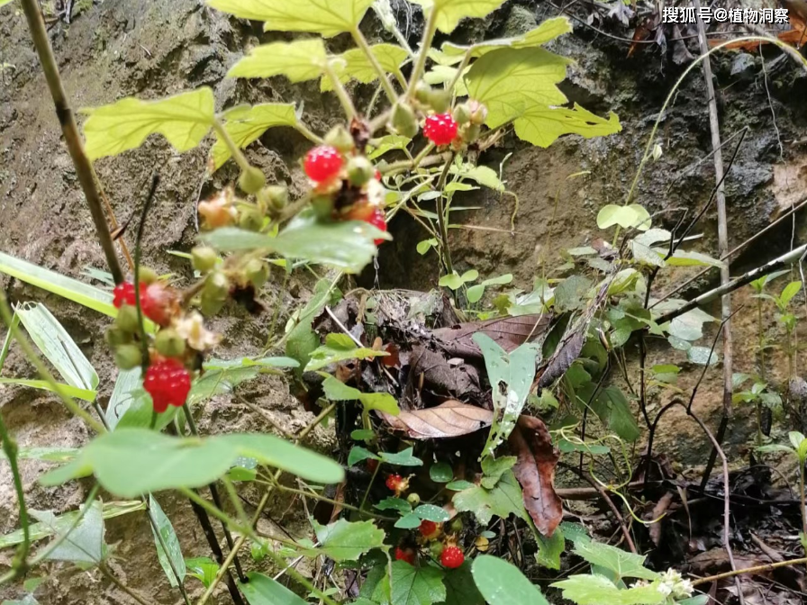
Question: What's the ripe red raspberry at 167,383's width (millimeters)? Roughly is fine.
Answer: 13 mm

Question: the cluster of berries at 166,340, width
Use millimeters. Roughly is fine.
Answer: 25 mm

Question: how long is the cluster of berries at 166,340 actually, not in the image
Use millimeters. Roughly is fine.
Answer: 38 mm

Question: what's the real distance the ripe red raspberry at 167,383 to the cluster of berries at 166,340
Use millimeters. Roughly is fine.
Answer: 12 mm

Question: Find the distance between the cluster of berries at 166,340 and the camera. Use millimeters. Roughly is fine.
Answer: 180 mm

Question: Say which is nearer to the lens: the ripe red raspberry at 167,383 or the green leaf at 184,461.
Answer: the green leaf

